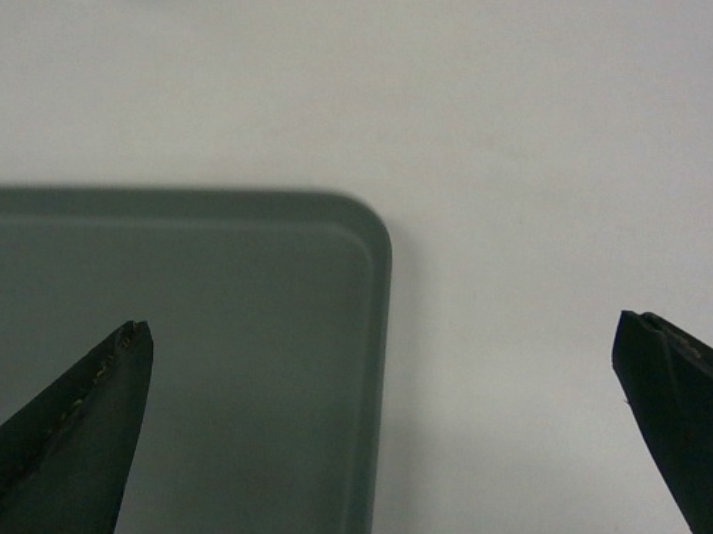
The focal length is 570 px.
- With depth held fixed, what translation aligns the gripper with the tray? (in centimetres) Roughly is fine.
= 4 to the left / 10 down
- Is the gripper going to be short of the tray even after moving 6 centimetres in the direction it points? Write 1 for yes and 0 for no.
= 1
